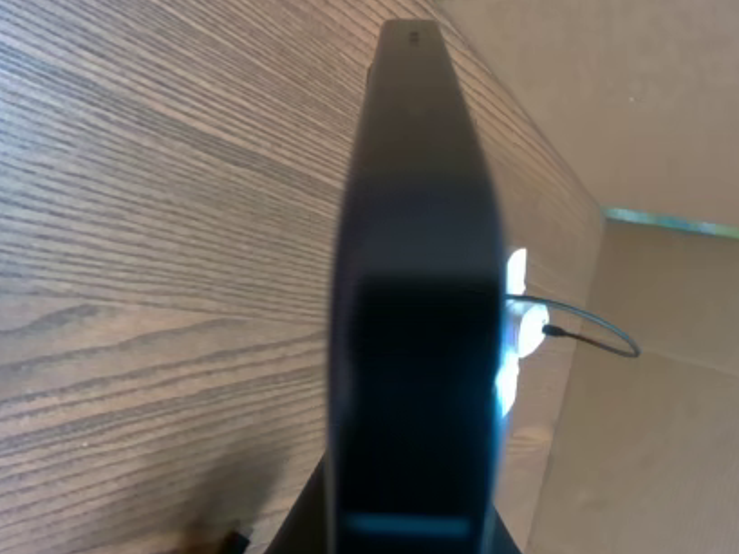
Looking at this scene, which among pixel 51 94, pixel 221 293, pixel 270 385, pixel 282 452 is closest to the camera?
pixel 51 94

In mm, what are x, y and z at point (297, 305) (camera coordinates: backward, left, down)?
(-376, 46, 18)

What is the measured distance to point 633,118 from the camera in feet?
1.878

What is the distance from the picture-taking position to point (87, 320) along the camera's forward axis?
25.8 cm

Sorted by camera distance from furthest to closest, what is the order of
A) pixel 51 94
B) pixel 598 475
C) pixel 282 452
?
1. pixel 598 475
2. pixel 282 452
3. pixel 51 94

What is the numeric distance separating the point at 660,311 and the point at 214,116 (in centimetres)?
90.5

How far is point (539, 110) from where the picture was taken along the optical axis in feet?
2.023

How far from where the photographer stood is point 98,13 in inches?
9.16

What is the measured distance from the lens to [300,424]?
1.327 feet

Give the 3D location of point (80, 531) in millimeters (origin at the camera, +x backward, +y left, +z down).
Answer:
(-277, 136, 120)

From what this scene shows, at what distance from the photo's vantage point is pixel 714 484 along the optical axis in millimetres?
918

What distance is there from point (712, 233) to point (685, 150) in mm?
397

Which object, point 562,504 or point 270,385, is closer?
point 270,385

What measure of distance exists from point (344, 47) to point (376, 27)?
39 millimetres

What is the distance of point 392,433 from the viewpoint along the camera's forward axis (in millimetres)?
54

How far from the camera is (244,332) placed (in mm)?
342

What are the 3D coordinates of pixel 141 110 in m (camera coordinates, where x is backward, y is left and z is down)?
(-0.258, 0.101, -0.074)

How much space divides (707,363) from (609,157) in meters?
0.440

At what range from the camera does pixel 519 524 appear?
71 millimetres

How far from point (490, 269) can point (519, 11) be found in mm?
429

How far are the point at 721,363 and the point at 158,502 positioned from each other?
91.2cm

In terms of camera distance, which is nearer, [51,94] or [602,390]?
[51,94]

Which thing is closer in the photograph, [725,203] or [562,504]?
[725,203]
